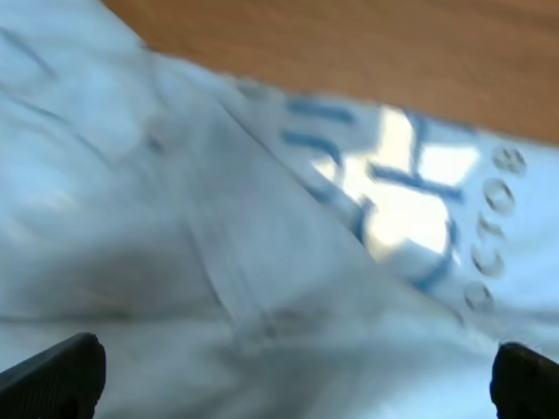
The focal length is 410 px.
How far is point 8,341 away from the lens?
0.650 feet

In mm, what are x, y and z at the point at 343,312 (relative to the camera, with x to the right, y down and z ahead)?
(33, 53, 205)

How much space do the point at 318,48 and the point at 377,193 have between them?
80 millimetres

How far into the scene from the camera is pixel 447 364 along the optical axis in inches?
8.15

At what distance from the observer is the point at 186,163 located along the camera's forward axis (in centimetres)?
20.3

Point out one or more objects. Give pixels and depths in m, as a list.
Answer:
- cloth (275, 238): 0.204 m

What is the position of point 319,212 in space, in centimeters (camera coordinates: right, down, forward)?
(2.0, 0.2, 20.5)

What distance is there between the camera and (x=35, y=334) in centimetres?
19.9

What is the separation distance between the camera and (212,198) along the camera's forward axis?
203mm

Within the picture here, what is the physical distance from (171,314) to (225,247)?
0.136 ft

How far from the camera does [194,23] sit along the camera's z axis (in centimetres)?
20.4

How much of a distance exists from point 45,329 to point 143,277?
52 millimetres

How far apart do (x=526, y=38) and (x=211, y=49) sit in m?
0.167

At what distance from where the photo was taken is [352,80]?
0.680 ft

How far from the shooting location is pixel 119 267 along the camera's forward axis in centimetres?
20.1
